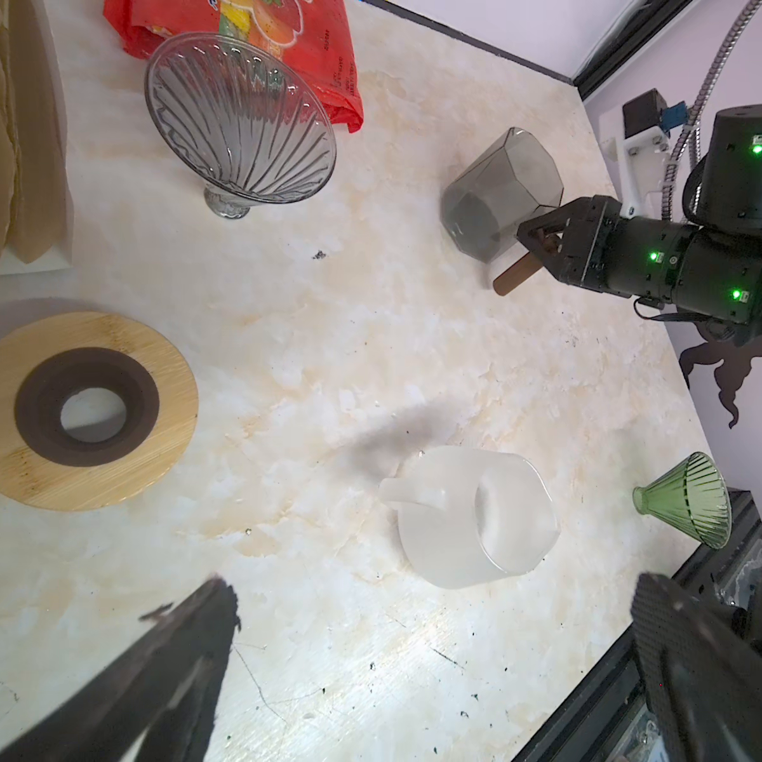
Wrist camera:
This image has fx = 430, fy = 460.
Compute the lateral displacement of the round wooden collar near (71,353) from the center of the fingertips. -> Left by 19.1 centimetres
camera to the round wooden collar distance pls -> ~22.8 centimetres
